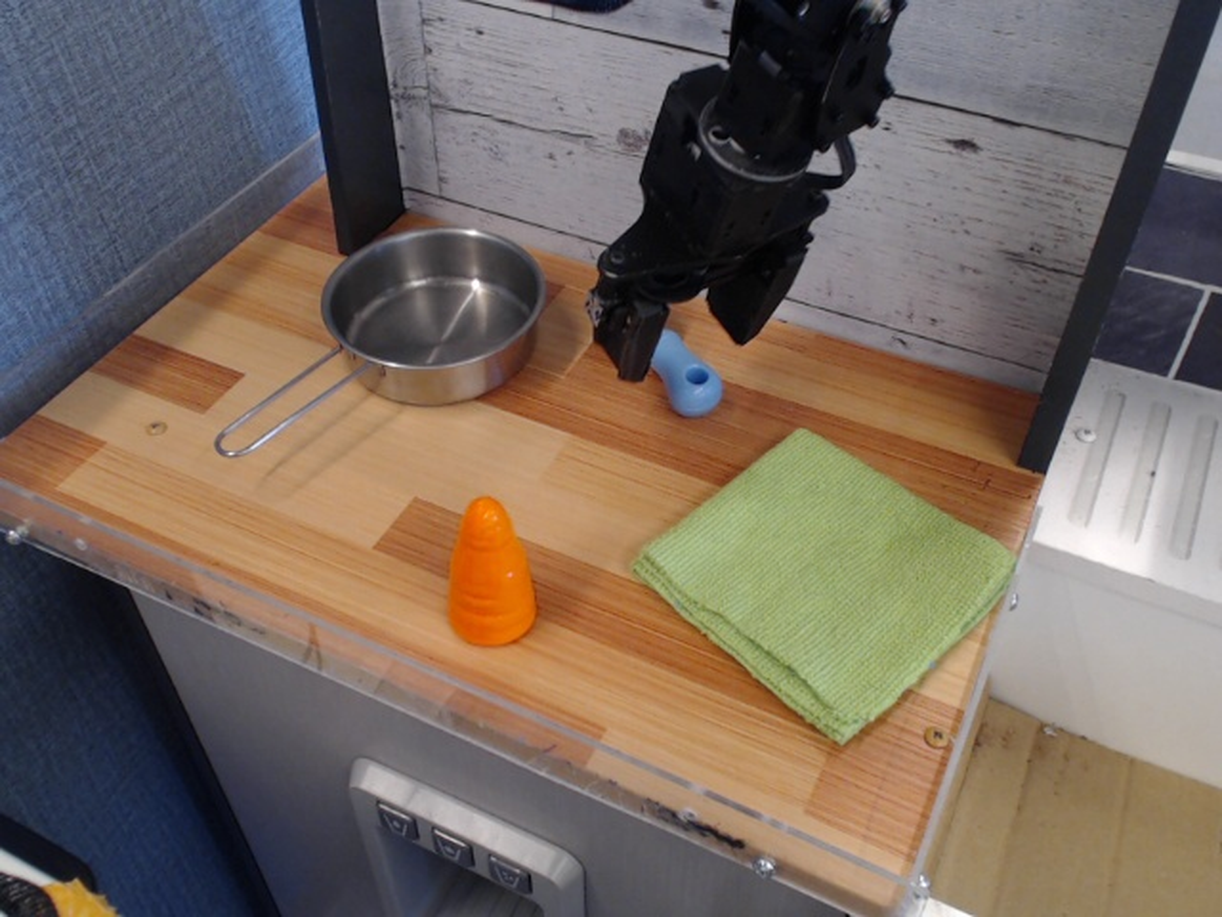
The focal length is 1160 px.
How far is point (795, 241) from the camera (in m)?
0.448
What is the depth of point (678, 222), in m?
0.418
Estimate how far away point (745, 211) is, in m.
0.399
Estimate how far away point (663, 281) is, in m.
0.427
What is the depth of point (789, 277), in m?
0.455
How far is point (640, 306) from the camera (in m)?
0.414
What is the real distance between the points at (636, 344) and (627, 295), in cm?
2.1
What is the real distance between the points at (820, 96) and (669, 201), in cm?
7.5
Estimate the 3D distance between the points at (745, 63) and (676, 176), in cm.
5.7
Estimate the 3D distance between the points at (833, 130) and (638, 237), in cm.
7.9
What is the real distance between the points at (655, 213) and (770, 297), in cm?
6.6
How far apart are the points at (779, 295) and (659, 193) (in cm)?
7.2
